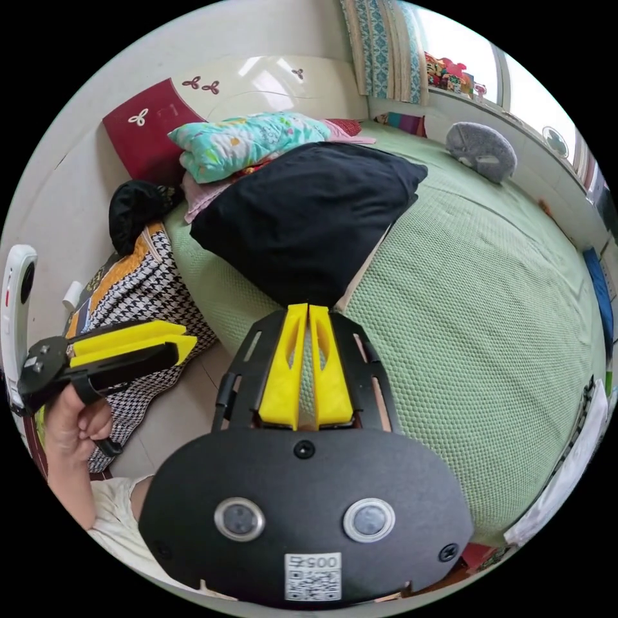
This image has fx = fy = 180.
Tell me whether the spot at pixel (253, 175) is closer to the camera than the spot at pixel (423, 349). Answer yes or no.
Answer:
No.
Tell me the distance from the camera to the spot at pixel (215, 237). A rough figure will do.
Answer:
23 centimeters.
The spot at pixel (280, 178) or the spot at pixel (417, 412), farther from camera?
Answer:
The spot at pixel (280, 178).
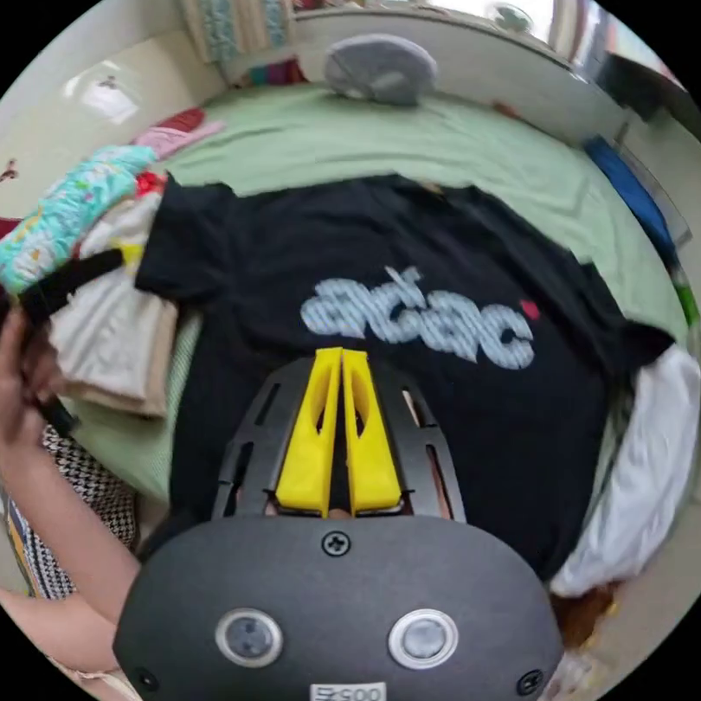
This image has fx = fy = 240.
Tell me whether the spot at pixel (370, 294) is closer to the camera than the spot at pixel (270, 153). Answer yes or no.
Answer:
Yes.
Tell me the distance from the camera to the spot at pixel (145, 447). A rough figure will do.
Answer:
25 centimeters.
The spot at pixel (541, 306) or the spot at pixel (511, 190), farther from camera?
Answer:
The spot at pixel (511, 190).
